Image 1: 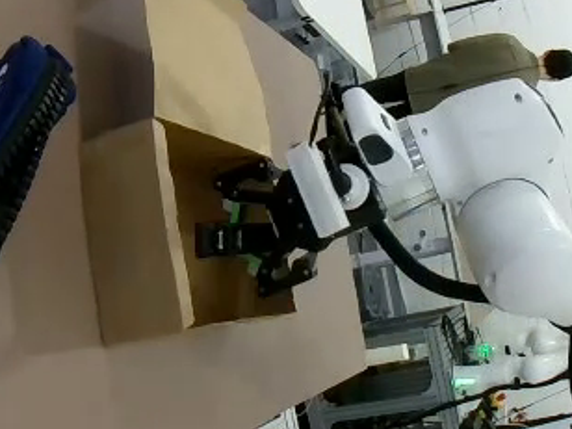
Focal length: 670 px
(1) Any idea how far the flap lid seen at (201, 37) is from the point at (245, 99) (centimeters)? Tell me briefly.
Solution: Approximately 9.7 cm.
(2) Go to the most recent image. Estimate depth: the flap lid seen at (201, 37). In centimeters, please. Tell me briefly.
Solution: 67.2 cm or so.
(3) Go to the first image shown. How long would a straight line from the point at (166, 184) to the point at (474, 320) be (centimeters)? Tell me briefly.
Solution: 254.9 cm
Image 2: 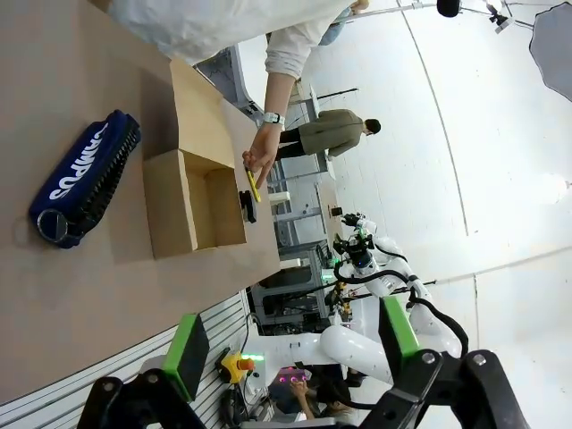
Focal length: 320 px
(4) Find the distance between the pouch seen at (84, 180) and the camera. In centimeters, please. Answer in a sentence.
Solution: The camera is 32.3 cm from the pouch seen at (84, 180).
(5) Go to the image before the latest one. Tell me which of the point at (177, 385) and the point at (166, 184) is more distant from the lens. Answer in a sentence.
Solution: The point at (177, 385) is more distant.
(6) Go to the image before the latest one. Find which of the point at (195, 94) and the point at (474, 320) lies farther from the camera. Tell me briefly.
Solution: Probably the point at (474, 320).
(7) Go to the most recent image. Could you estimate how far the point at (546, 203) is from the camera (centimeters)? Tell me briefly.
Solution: About 329.9 cm.
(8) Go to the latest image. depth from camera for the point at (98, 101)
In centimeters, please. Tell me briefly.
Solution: Looks like 44.7 cm.
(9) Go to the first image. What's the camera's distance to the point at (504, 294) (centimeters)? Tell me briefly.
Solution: 59.0 cm, roughly.
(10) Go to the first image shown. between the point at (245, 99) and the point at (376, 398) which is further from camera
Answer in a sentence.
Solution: The point at (376, 398) lies farther out.
